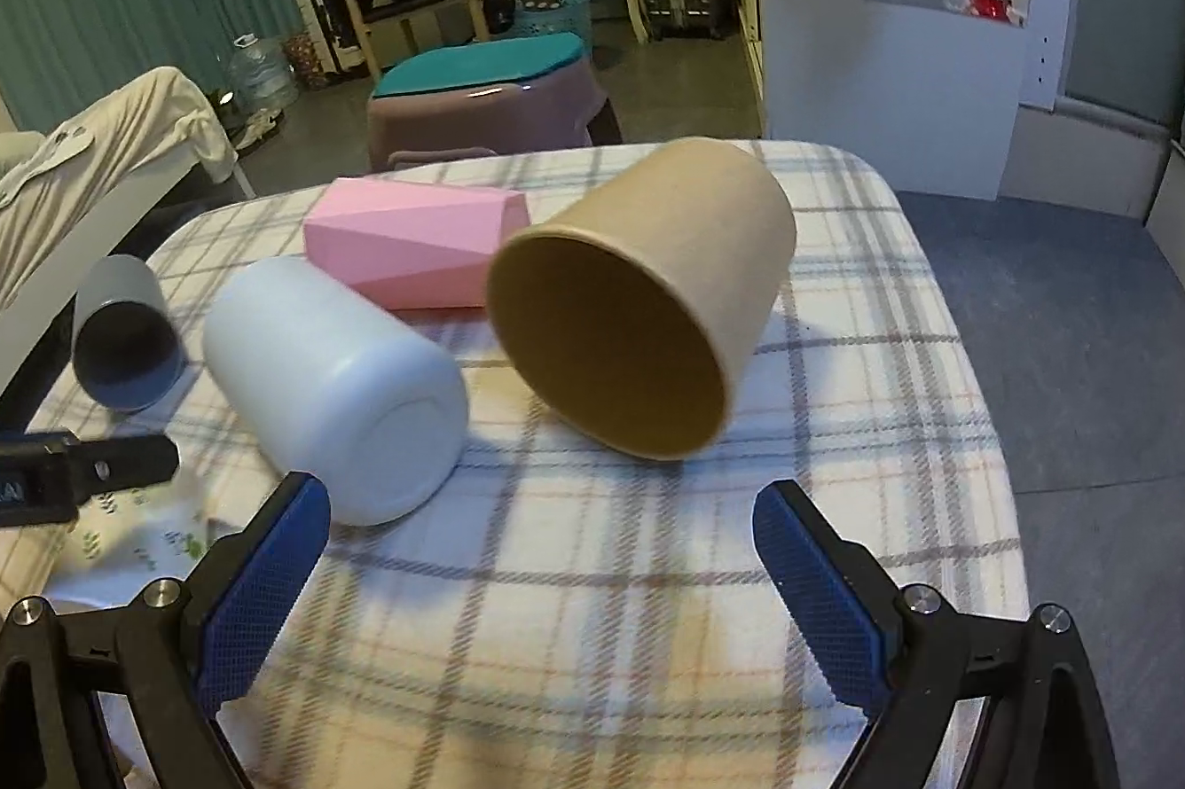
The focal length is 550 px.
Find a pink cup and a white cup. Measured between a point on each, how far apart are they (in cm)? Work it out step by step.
Pink cup: pixel (412, 246), depth ~ 22.6 cm
White cup: pixel (341, 379), depth ~ 14.8 cm
Gap across the image ~ 4.9 cm
Depth gap = 22.6 - 14.8 = 7.8 cm
Distance = sqrt(gap across the image**2 + depth gap**2) = sqrt(4.9**2 + 7.8**2) = 9.2 cm
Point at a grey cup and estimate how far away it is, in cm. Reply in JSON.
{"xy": [123, 344], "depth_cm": 28.8}
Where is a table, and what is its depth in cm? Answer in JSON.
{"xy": [855, 441], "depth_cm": 16.6}
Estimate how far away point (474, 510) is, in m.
0.183
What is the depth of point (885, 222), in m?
0.242
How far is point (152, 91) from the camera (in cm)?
123.2
